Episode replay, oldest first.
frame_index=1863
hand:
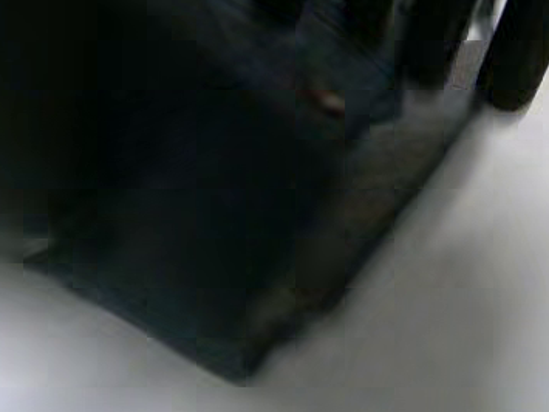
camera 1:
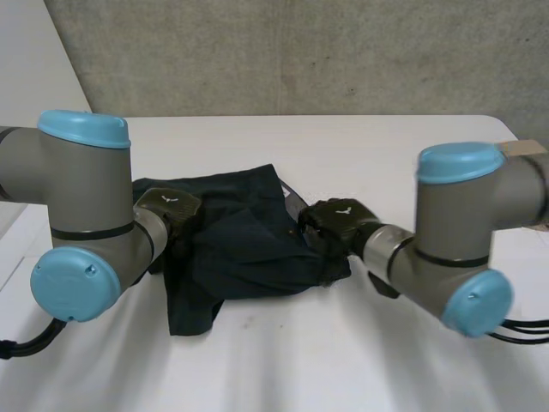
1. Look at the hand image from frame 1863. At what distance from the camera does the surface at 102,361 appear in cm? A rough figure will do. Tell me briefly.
15cm.
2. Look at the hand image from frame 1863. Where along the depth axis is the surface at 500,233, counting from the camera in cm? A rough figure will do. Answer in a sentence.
The surface at 500,233 sits about 21cm away.
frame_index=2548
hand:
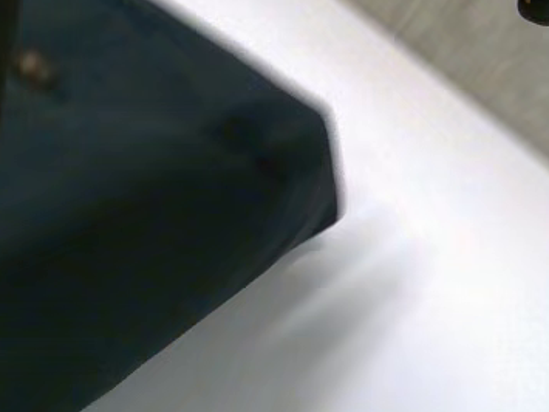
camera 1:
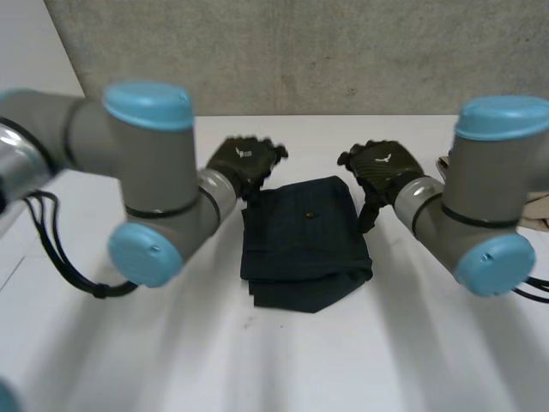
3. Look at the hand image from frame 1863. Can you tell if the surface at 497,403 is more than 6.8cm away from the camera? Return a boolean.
True
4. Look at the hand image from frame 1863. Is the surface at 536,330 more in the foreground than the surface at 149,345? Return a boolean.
False
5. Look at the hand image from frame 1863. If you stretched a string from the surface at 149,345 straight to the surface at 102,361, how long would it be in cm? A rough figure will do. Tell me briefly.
Around 1cm.
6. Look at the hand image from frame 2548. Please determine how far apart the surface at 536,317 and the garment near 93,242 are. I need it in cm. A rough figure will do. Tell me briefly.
About 27cm apart.
